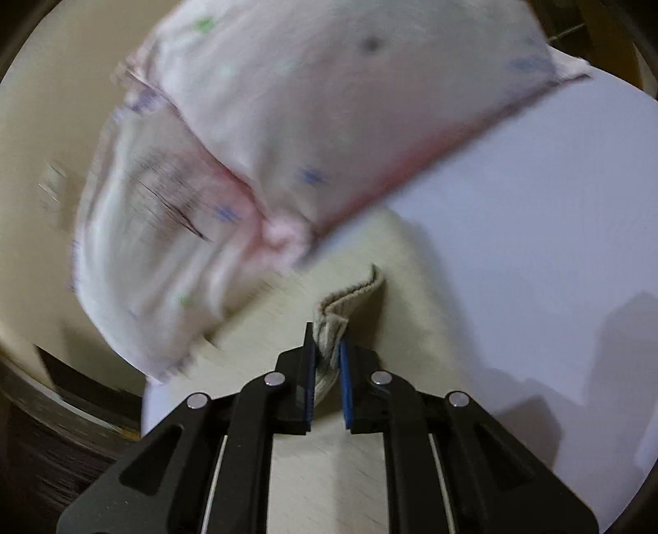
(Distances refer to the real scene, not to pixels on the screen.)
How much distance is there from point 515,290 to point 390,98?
17.2cm

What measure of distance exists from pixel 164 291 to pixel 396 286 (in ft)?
0.967

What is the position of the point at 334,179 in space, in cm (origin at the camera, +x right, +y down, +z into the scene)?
(0.7, -8.6, 22.8)

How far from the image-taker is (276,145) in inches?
7.91

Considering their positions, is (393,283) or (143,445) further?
(393,283)

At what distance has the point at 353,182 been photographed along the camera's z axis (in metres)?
0.233

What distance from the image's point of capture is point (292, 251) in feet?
0.928

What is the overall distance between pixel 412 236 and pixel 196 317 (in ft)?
0.977

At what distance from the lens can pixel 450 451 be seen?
51 mm

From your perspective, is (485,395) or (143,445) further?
(485,395)

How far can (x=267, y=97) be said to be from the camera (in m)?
0.170

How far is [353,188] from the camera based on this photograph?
0.239 m

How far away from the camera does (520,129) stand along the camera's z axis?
158 millimetres

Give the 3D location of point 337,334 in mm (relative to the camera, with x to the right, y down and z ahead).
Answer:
(5, 28, 107)

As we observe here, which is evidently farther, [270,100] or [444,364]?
[270,100]

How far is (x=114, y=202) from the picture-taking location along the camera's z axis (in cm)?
23.2

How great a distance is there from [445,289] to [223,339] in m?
0.277
